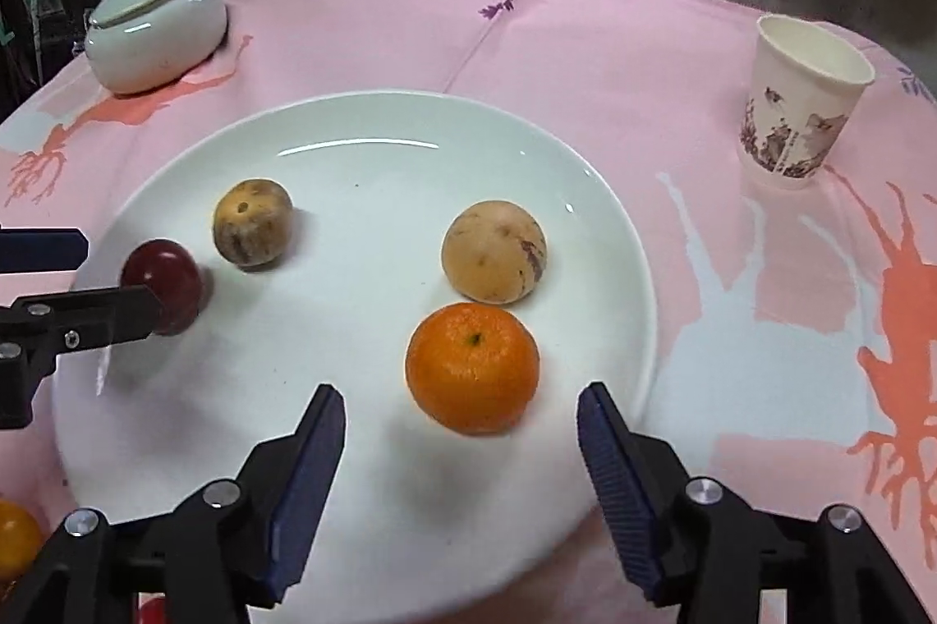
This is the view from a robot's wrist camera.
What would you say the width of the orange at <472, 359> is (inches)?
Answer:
about 1.7 inches
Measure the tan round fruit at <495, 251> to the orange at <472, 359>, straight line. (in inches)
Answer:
about 1.8 inches
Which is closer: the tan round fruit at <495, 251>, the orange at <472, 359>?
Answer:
the orange
